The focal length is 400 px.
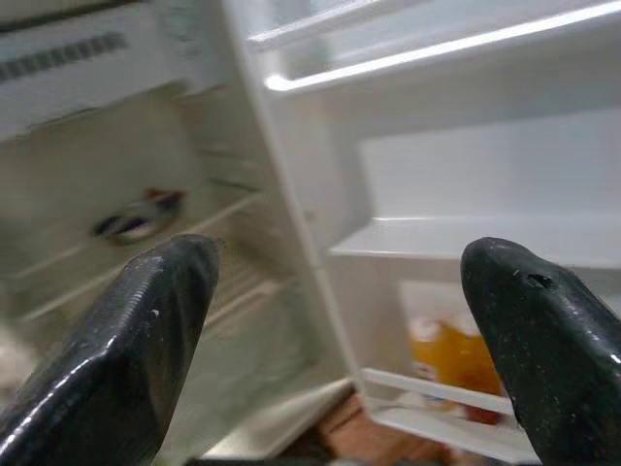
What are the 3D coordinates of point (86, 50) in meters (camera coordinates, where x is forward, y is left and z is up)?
(0.479, 0.277, 0.219)

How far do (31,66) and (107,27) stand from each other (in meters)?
0.099

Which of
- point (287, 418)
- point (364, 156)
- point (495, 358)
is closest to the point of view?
point (495, 358)

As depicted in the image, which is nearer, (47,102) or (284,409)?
(47,102)

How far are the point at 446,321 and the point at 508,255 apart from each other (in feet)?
1.464

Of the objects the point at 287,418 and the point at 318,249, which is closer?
the point at 318,249

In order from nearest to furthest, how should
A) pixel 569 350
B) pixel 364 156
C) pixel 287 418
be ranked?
pixel 569 350
pixel 364 156
pixel 287 418

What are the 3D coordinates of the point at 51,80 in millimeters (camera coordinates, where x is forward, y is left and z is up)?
(465, 310, 178)

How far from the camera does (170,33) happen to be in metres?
0.450

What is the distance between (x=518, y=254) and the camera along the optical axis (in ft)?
0.265

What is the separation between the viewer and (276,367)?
2.630 feet

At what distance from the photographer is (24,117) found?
1.499ft

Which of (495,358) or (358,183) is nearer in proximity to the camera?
(495,358)

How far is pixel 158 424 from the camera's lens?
0.070 meters

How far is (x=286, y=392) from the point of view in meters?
0.801

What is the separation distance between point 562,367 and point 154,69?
1.906ft

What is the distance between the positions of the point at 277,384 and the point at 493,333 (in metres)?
0.788

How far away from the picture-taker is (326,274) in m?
0.509

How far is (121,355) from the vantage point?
0.059 meters

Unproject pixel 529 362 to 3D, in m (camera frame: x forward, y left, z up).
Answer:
(0.073, -0.040, -0.024)

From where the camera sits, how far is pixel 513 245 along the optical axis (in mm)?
86

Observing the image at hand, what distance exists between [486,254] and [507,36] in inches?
8.47

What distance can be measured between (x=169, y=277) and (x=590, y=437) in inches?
2.90
